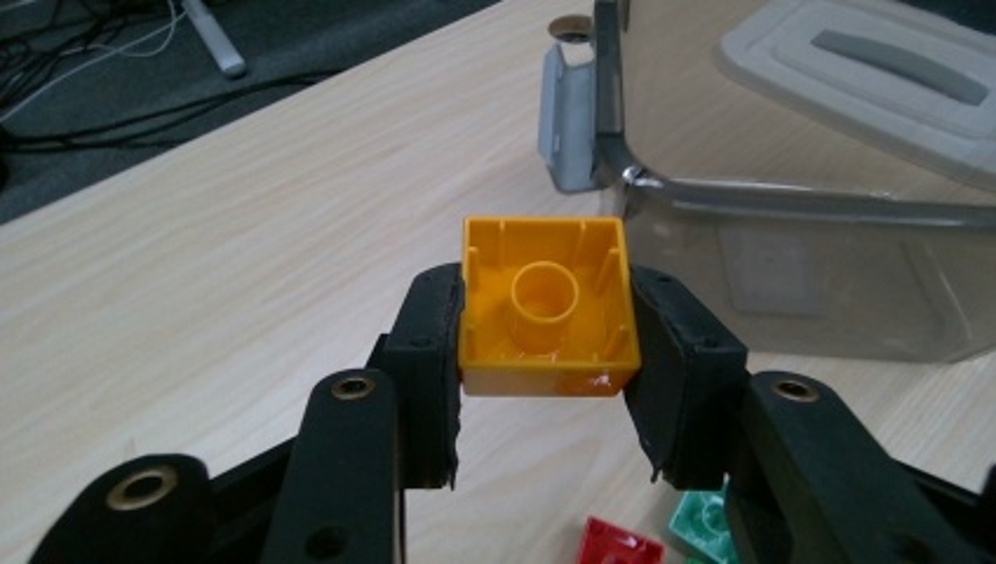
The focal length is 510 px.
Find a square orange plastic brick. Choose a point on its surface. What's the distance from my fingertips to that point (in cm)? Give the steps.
Where the fingertips would meet: at (541, 316), depth ≈ 11.4 cm
Square orange plastic brick: at (548, 325), depth ≈ 9.3 cm
Forward = object depth − fingertip depth = 9.3 − 11.4 = -2.1 cm
Right of the fingertips ≈ 0.0 cm
Down from the fingertips ≈ 0.0 cm
Straight-line distance = √(forward² + right² + down²) = √((-2.1)² + 0.0² + 0.0²) = 2.1 cm
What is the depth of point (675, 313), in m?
0.084
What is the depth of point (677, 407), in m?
0.075
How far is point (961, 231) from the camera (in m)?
0.158
